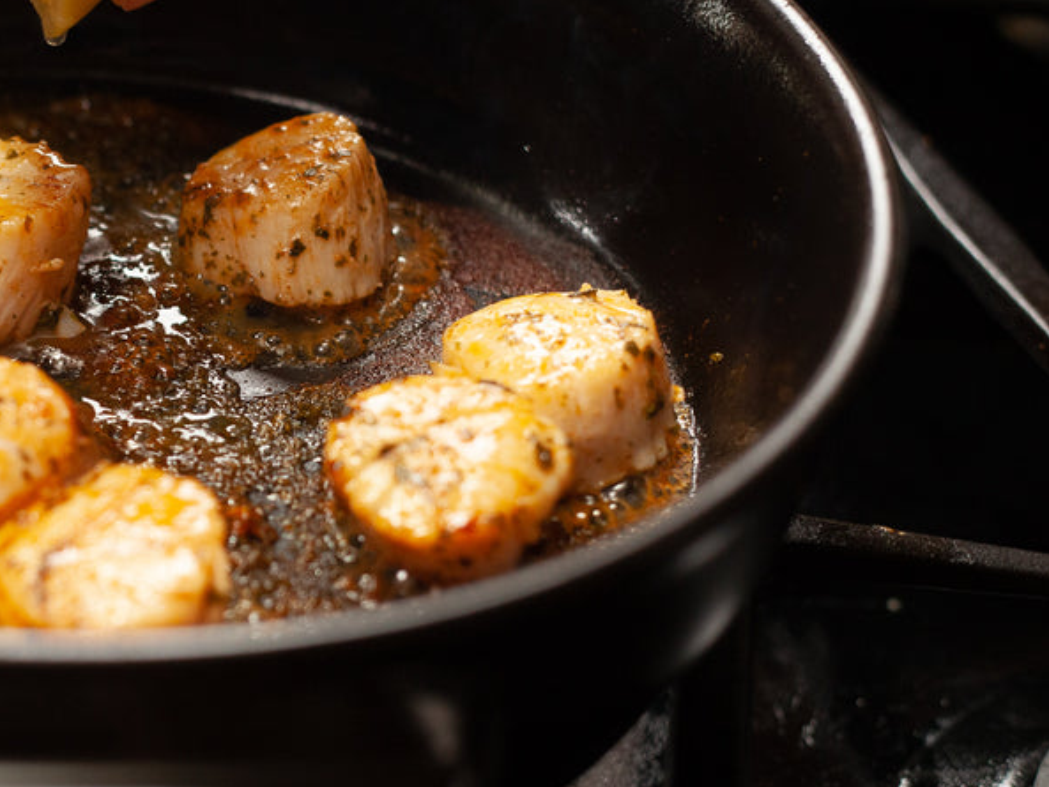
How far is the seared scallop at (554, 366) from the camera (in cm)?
60.3
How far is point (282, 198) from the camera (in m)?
0.635
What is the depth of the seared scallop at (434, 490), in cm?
57.9
